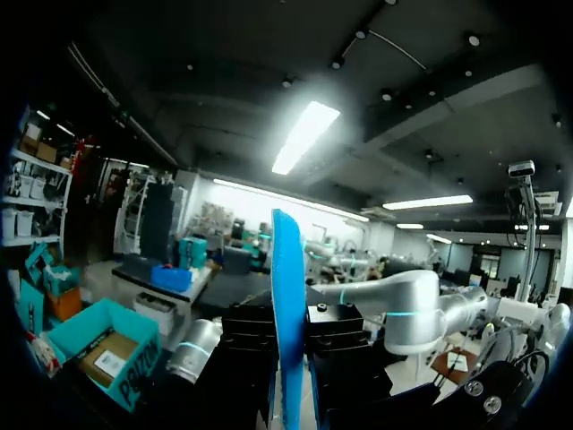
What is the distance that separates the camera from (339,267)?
1.76m

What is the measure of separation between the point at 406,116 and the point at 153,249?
2.97 metres

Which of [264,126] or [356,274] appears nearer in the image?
[356,274]

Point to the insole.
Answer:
[288, 296]

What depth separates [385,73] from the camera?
139.5 centimetres

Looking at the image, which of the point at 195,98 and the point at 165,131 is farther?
the point at 165,131

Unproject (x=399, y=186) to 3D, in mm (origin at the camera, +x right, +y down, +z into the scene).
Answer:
(2531, -786, 3884)

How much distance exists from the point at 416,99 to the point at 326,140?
1777mm

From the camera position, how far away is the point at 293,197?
5.10 m

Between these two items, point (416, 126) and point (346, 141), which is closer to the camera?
point (416, 126)

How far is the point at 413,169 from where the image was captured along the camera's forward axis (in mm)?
2783

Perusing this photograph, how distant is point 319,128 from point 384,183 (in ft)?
9.77

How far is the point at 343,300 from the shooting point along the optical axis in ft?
1.38

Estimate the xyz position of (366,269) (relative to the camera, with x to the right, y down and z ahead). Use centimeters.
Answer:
(75.8, 49.5, 177.3)

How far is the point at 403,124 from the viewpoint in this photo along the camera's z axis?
1.71m

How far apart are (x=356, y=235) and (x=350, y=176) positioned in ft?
6.32

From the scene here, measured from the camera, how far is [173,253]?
1637 mm

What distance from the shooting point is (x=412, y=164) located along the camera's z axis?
2.79 meters
